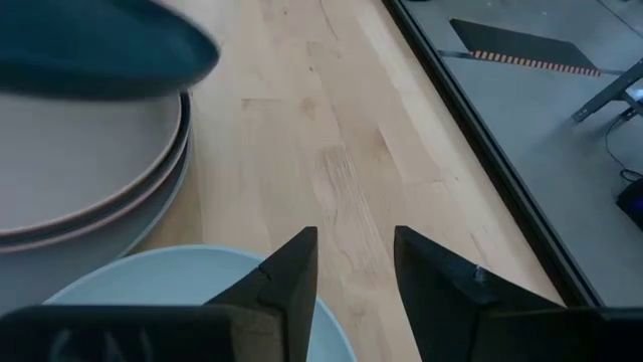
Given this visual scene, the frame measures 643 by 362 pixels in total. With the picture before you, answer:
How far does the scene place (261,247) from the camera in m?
0.24

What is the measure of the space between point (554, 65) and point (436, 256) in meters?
3.21

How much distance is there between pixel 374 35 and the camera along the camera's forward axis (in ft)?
1.46

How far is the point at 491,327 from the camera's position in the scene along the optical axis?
5.4cm

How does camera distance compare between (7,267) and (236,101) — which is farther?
(236,101)

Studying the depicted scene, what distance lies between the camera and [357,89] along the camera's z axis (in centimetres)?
36.8

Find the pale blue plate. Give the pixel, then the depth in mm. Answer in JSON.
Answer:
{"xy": [172, 292], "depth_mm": 197}

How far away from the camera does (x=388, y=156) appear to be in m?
0.32

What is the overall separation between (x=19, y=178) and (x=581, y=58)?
3.69m

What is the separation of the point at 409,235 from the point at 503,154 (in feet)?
1.03

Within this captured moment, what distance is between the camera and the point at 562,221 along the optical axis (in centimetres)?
162.2

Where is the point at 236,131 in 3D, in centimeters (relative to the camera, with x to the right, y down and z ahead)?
(-7.6, -4.5, 28.8)

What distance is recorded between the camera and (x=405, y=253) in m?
0.09

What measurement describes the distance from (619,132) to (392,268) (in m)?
2.89

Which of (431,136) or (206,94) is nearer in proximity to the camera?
(206,94)

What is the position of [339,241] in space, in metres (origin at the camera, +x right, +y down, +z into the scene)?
(0.013, 0.047, 0.256)

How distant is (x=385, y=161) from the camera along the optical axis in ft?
1.05

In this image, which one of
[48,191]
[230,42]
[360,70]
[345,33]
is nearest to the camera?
[48,191]
